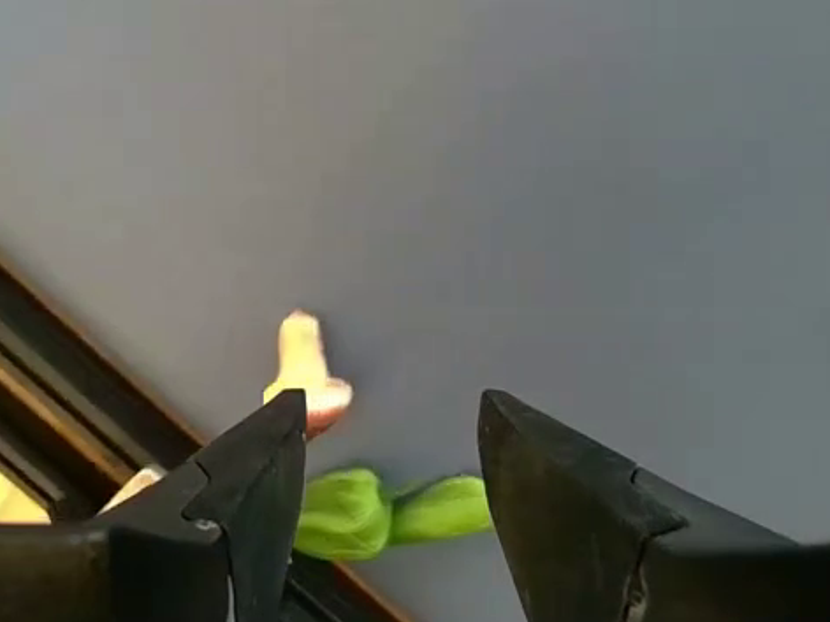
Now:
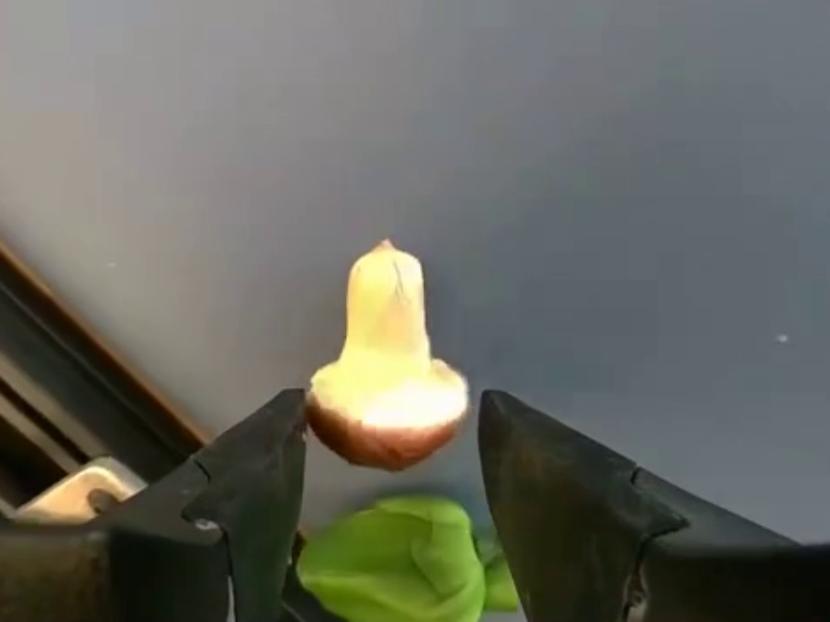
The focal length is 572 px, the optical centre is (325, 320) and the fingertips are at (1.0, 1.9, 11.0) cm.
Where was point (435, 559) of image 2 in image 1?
[354, 501]
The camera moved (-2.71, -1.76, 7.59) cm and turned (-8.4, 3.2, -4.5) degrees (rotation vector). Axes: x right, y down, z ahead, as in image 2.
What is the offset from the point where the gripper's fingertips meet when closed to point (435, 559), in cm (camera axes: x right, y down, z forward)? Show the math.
Same point in image 1: (354, 501)
Lens distortion: small
With the camera's turn undone = (354, 501) rotated by (8.4, -3.2, 4.5) degrees = (311, 413)
Shift in y = 413 - 559 = -146 px
Pixels from centre = 413 - 320 = 93 px
Depth = (focal length * move down - pixels from centre * move ahead) / shift = (572 * (-1.76) - 93 * 7.59) / (-146) = (-1006.72 - 705.87) / (-146) = -1712.59 / (-146) = 11.7 cm
Right of the camera = (x - centre x) * depth / focal length = (435 - 325) * 11.7 / 572 = 2.2 cm
Down from the camera = (y - centre y) * depth / focal length = (559 - 320) * 11.7 / 572 = 4.9 cm
Offset = (right, down, depth) - fingertips = (2.2, 4.9, 11.7) - (1.0, 1.9, 11.0) = (1.2, 3.0, 0.7) cm
Between the fingers? no
